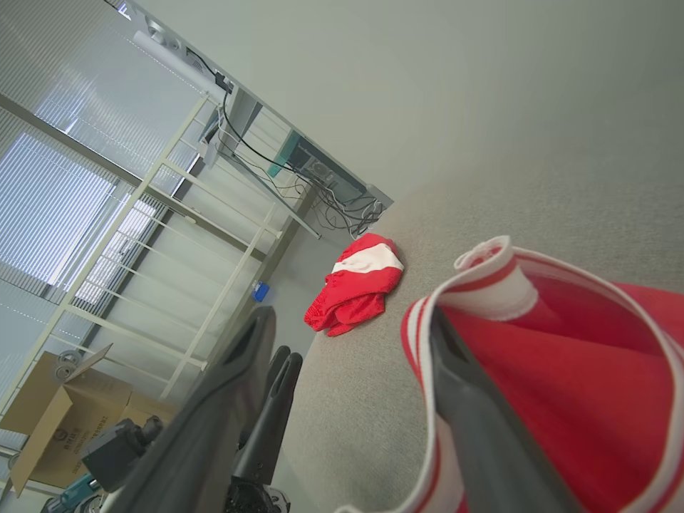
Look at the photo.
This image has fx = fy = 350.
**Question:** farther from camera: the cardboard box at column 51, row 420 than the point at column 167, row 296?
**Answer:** nope

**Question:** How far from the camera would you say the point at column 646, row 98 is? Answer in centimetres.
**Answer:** The point at column 646, row 98 sits about 31.5 centimetres away.

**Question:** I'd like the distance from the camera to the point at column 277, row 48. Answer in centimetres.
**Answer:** Estimated at 82.8 centimetres.

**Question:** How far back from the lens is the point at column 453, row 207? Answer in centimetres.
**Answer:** Close to 46.5 centimetres.

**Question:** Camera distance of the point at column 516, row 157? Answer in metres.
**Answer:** The depth is 0.424 metres.

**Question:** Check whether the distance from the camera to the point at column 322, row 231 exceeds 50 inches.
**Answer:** yep

